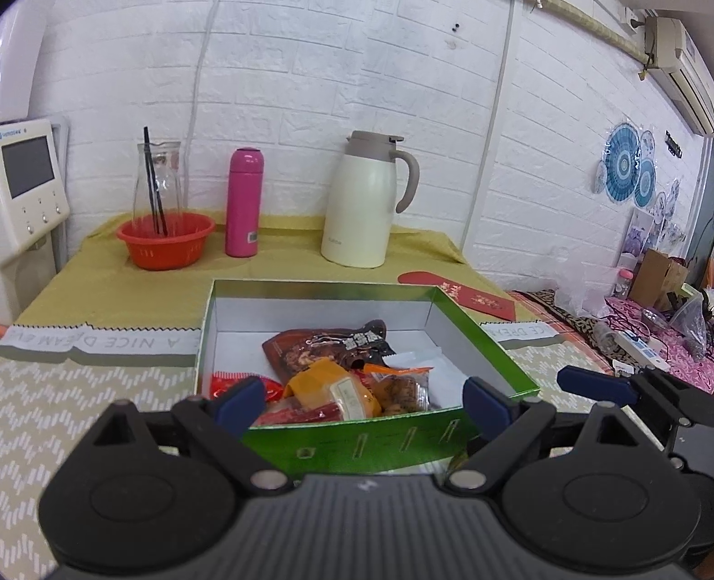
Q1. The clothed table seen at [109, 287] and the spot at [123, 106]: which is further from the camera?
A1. spot at [123, 106]

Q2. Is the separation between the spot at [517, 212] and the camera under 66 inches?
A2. Yes.

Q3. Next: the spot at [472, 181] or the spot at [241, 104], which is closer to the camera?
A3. spot at [241, 104]

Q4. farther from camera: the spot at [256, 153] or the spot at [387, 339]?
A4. spot at [256, 153]

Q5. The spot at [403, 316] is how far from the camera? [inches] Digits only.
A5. 17.3

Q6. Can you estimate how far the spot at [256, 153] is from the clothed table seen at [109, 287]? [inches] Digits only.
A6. 13.2

